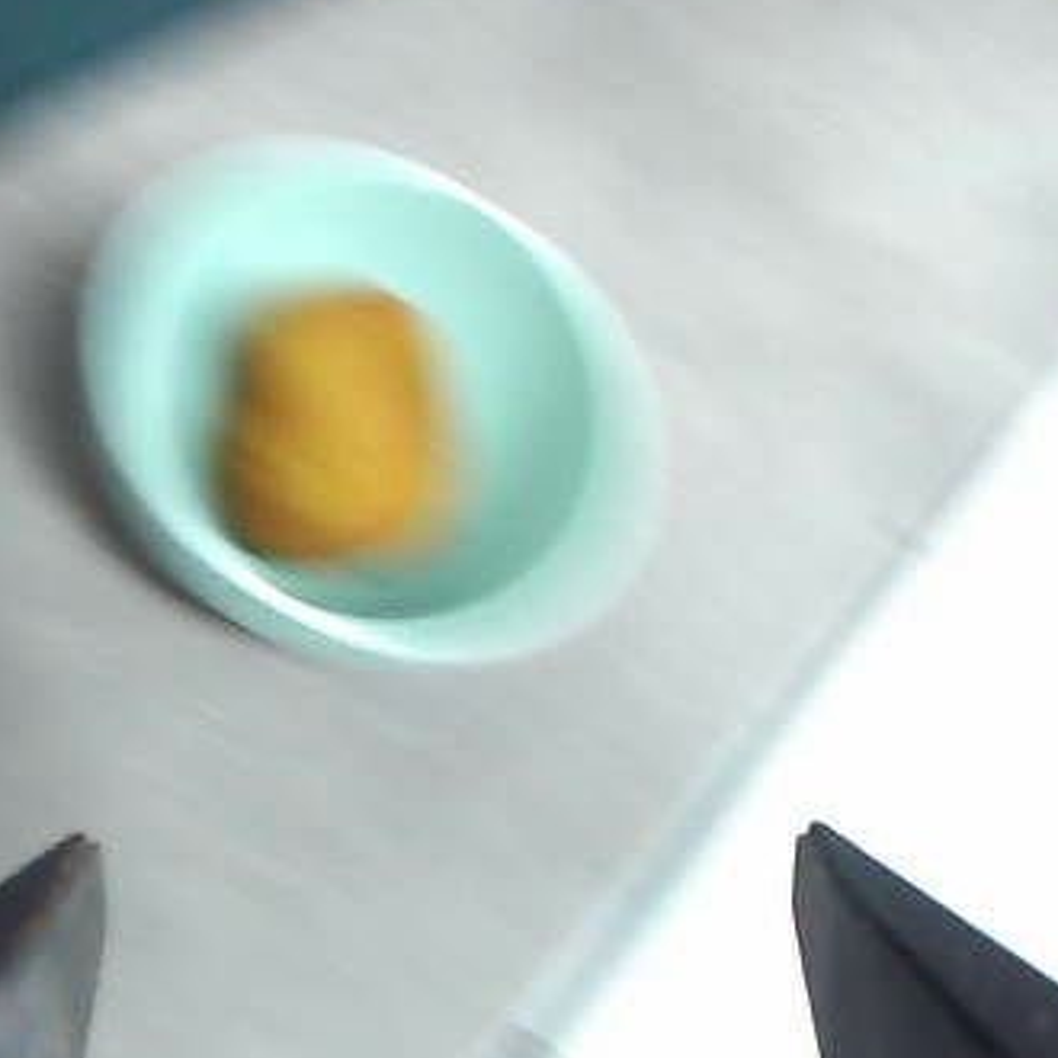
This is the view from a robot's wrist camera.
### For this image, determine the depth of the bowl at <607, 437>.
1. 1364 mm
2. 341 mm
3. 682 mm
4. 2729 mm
2

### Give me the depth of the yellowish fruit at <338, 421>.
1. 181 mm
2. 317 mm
2

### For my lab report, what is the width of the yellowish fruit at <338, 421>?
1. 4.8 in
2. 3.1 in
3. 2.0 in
3

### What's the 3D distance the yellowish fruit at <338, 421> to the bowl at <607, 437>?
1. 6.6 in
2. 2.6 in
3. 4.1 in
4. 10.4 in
2

